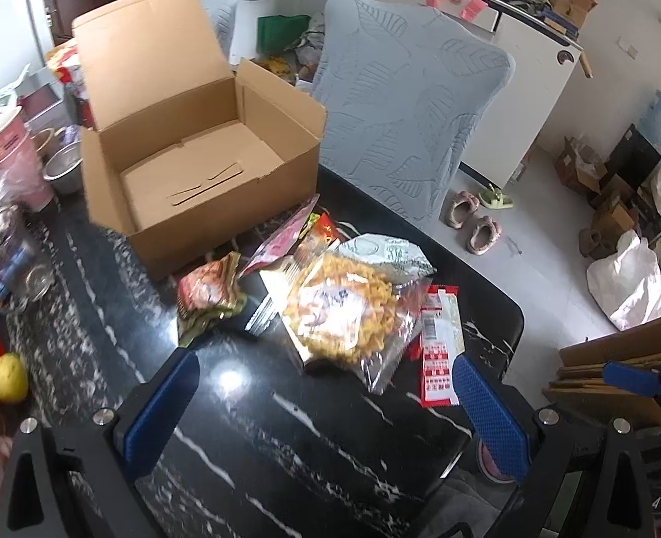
The range from the camera to the open cardboard box at (x=203, y=173) is 15.5 inches.
The black marble table at (x=299, y=448) lies at roughly 9.7 inches from the camera.
The estimated depth of the grey-covered chair at (x=403, y=108) from the camera is 23.0 inches.
The camera sees the green-red pack at (x=209, y=293) at a depth of 9.9 inches.
The estimated depth of the flat red-and-white pack at (x=438, y=343) from the camera is 11.9 inches.
The distance from the camera to the spot at (x=64, y=217) is 13.2 inches.
In camera coordinates, the spot at (x=567, y=216) has a depth of 62.6 inches.
